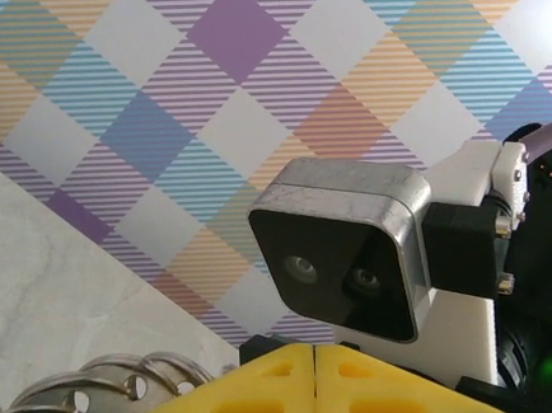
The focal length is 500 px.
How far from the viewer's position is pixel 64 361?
1.525 ft

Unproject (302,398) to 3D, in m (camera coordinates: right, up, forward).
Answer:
(0.004, -0.027, 0.071)

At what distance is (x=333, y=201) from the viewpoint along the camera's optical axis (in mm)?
114

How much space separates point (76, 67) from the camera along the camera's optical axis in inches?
24.43

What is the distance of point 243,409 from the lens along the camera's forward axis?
0.240 ft

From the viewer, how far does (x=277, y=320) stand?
29.05 inches

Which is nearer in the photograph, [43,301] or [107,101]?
[43,301]

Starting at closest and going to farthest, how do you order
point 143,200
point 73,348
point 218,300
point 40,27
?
point 73,348
point 40,27
point 143,200
point 218,300

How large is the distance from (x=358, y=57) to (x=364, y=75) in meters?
0.02

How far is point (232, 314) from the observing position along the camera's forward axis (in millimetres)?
736

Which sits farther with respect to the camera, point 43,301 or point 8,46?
point 8,46

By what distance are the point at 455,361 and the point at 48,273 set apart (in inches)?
18.79

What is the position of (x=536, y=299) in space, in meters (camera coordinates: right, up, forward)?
(0.098, -0.035, 0.182)

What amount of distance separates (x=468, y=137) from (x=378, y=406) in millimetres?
620

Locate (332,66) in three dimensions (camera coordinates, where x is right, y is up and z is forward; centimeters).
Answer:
(7.0, 17.3, 60.6)

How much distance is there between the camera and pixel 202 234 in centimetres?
69.4

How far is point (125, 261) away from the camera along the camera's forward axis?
71.1 cm

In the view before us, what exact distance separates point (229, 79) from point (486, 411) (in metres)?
0.59

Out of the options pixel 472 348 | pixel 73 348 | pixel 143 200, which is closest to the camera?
pixel 472 348

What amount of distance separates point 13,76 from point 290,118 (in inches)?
13.57

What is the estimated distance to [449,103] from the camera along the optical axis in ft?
2.02

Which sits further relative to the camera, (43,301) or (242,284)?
(242,284)

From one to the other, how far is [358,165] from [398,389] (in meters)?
0.06
